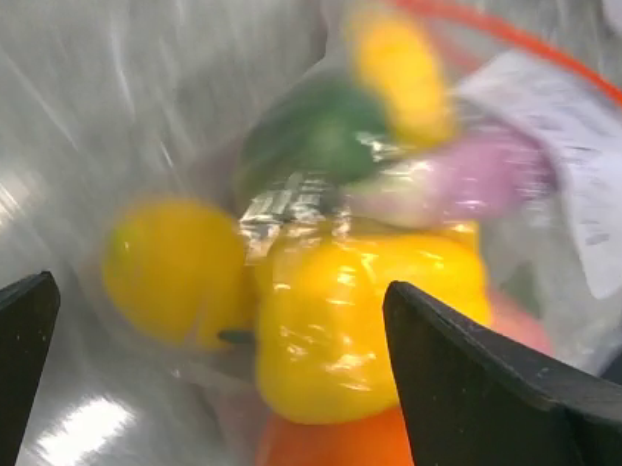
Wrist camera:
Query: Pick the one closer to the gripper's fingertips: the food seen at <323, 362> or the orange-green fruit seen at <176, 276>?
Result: food
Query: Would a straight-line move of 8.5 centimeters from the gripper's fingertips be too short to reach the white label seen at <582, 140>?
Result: Yep
